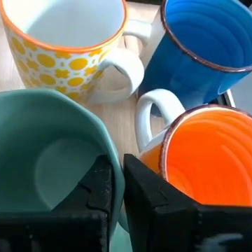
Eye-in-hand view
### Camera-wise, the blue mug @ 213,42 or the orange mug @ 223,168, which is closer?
The closer one is the orange mug.

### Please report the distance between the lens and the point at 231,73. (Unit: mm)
169 mm, roughly.

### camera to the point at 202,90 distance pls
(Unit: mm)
About 190 mm.

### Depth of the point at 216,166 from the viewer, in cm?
I'd estimate 18.1 cm.

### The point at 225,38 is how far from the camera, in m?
Its depth is about 0.218 m.

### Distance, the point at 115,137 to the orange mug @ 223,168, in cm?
They're about 10.0 cm apart.

